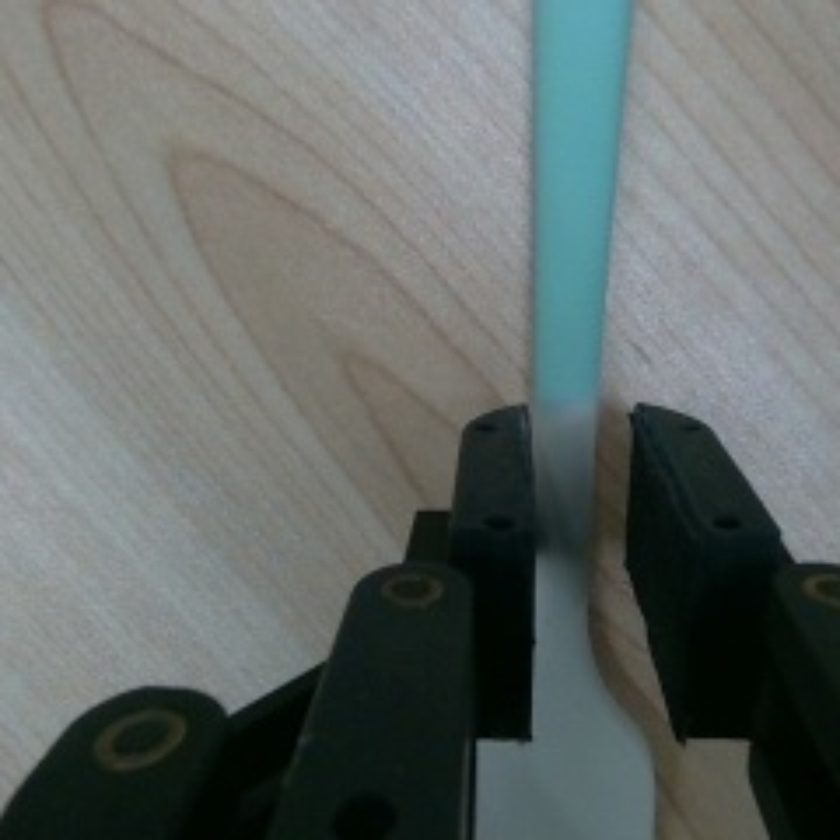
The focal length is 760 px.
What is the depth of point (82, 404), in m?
0.116
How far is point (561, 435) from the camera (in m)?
0.104
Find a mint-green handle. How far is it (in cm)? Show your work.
Position in the image: (565, 288)
Edges: (533, 203), (610, 203)
Span in the image = 610 - 533 = 77 px
True span ≈ 1.1 cm
Distance from the camera = focal length * true span / span in the image = 760 * 1.1 / 77 = 10.9 cm
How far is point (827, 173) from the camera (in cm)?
11.5
